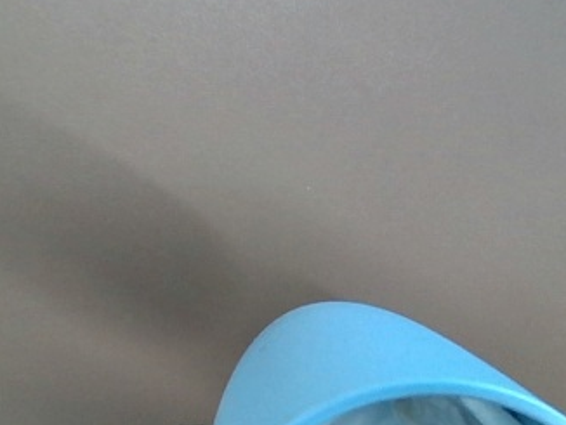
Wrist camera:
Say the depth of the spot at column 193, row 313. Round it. 27 centimeters.
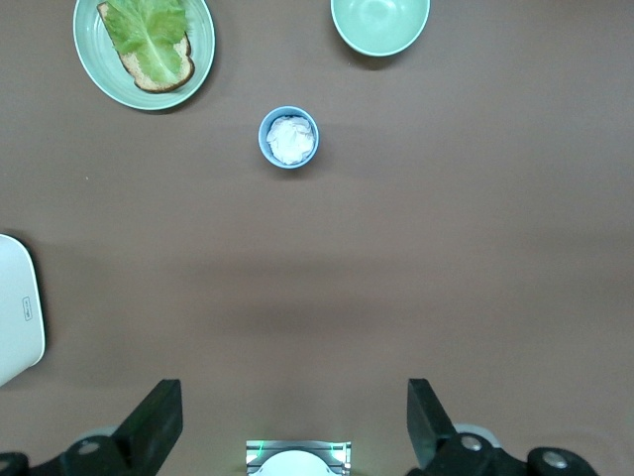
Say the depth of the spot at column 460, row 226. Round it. 63 centimeters.
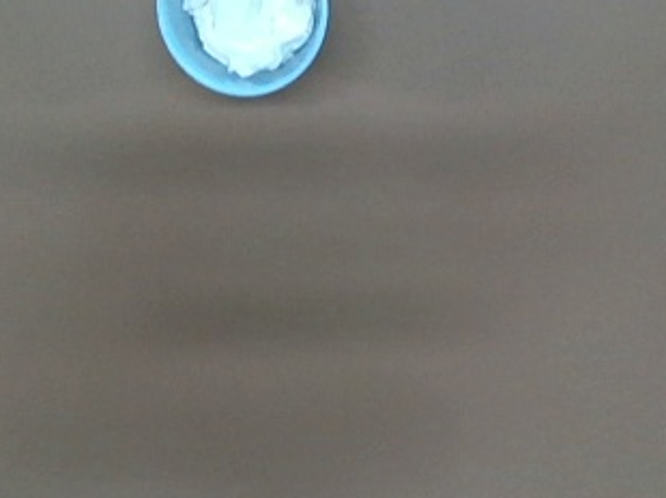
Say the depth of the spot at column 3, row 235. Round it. 52 centimeters.
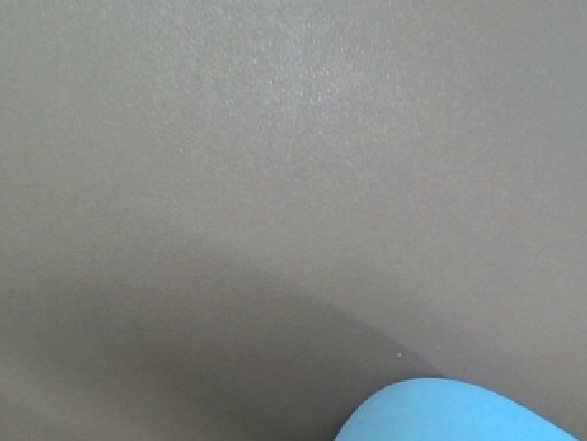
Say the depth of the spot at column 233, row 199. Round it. 20 centimeters.
